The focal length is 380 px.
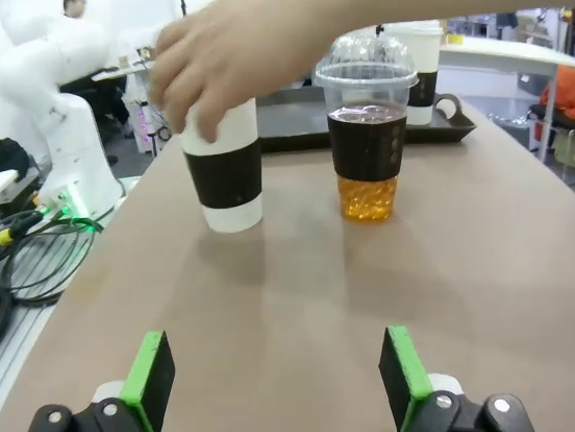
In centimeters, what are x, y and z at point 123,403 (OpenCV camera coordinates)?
(-4.6, 5.2, 8.9)

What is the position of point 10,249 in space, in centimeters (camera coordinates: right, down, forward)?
(-54.6, 6.1, 60.1)

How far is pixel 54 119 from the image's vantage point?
60.2cm

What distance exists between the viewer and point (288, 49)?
0.204 m

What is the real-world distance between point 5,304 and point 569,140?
2.987 m

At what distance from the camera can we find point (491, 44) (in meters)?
1.715

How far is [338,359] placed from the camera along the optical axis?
24.0 cm

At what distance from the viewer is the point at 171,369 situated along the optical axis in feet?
0.415

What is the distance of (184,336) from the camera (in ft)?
0.884

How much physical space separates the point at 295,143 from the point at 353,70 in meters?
0.252

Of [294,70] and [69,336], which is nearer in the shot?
[294,70]

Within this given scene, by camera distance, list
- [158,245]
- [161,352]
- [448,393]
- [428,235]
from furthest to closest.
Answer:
[158,245]
[428,235]
[161,352]
[448,393]

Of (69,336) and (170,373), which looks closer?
(170,373)

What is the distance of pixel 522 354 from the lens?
0.217 metres

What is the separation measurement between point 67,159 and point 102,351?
0.538 m

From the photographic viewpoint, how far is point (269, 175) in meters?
0.486

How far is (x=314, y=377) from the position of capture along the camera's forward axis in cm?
23.0

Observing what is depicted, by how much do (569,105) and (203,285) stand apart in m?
2.908

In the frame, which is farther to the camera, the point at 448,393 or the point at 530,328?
the point at 530,328

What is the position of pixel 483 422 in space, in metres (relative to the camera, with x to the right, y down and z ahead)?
(0.054, 0.055, 0.082)

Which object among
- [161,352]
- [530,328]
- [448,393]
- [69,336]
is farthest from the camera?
[69,336]

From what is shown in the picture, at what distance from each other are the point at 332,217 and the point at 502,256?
0.576ft

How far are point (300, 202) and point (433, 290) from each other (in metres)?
0.187
